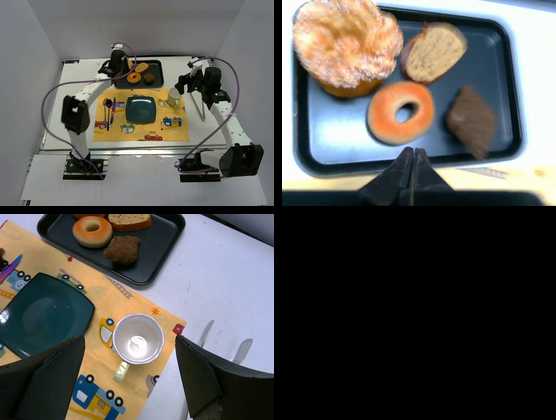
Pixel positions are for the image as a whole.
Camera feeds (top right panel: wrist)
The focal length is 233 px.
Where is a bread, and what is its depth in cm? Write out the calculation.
Position in the image: (434, 51)
Opposite edges: (415, 36), (450, 68)
Size in pixels = √((450 − 415)² + (68 − 36)²) = 47 px
Physical size ≈ 7.3 cm
Distance from the camera = focal length × physical size ÷ size in pixels = 233 × 7.3 ÷ 47 = 36.2 cm
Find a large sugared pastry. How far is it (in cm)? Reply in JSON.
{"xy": [347, 42], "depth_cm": 27.5}
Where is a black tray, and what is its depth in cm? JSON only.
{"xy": [303, 154], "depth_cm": 29.0}
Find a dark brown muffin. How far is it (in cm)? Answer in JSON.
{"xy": [471, 122], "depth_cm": 31.9}
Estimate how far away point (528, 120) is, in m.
0.42
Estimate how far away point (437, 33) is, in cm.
35.5
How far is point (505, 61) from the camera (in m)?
0.41
